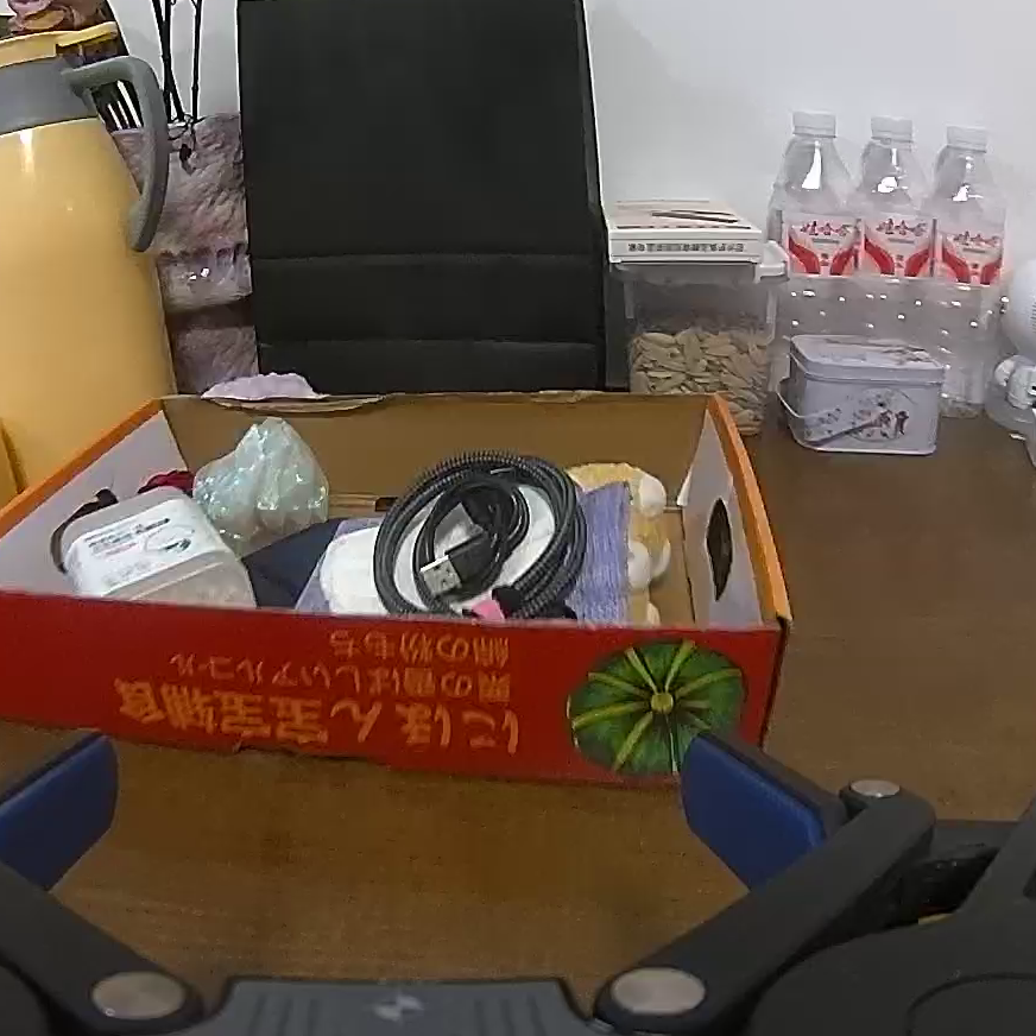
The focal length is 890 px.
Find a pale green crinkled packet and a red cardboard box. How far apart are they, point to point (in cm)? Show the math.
Pale green crinkled packet: at (270, 467), depth ≈ 42.1 cm
Red cardboard box: at (288, 689), depth ≈ 30.2 cm
Gap across the image ≈ 8.7 cm
Depth gap = 42.1 - 30.2 = 11.9 cm
Total distance = sqrt(gap across the image^2 + depth gap^2) = sqrt(8.7^2 + 11.9^2) = 14.7 cm
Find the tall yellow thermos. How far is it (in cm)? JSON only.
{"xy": [50, 259], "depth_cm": 49.7}
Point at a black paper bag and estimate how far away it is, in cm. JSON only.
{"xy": [424, 176], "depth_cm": 57.3}
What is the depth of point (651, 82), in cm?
59.6
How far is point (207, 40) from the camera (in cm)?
66.3
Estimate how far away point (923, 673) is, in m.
0.329
